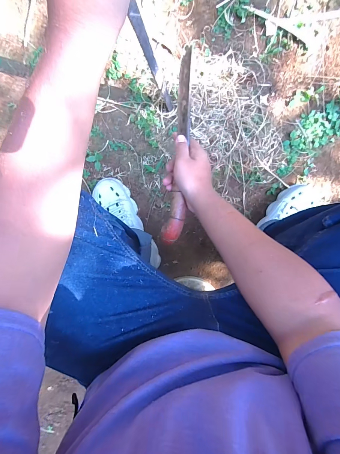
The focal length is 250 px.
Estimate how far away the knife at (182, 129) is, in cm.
45.9
